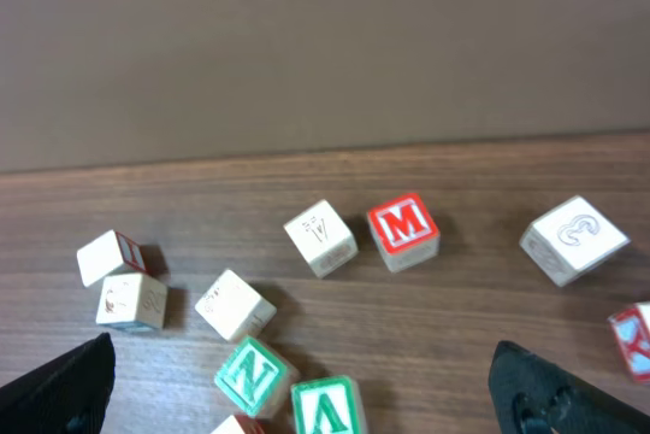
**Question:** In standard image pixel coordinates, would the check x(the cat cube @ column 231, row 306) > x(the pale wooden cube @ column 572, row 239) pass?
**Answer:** no

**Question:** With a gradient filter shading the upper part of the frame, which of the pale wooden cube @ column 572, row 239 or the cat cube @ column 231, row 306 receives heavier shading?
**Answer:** the pale wooden cube

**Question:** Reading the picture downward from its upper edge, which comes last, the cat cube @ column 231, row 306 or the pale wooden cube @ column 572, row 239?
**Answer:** the cat cube

